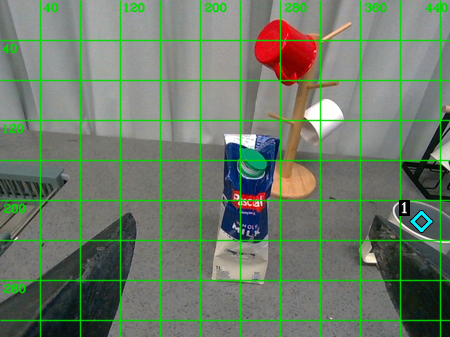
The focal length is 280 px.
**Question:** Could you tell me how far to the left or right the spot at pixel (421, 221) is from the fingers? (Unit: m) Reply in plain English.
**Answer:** Lining my fingers up with the spot at pixel (421, 221) takes a sideways move of 0.287 metres right.

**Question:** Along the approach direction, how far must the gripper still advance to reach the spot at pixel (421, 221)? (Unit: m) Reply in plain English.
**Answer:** Counting only the direction the gripper points, the spot at pixel (421, 221) is ahead of the jaw tips by 0.248 metres.

